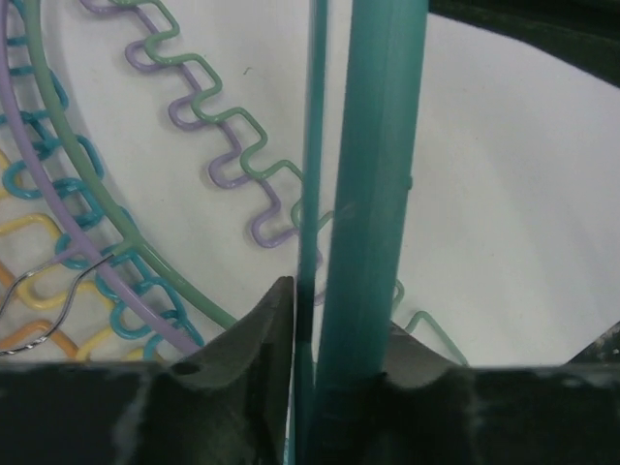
The z-distance from the camera to pixel (154, 71) is 28.3 cm.
Pixel (474, 223) lies at roughly 34.5 cm from the camera.
Between pixel (199, 331) and pixel (172, 434), the more distant from the lens is pixel (199, 331).
Between pixel (580, 106) and pixel (180, 39), the one lying at greater depth is pixel (580, 106).
The range from the camera to pixel (216, 212) is 27.0 cm.
As the crow flies, pixel (154, 71) to pixel (474, 223) is 26.9 cm.
The real-world distance between pixel (180, 39) and pixel (172, 434) is approximately 31.5 cm.
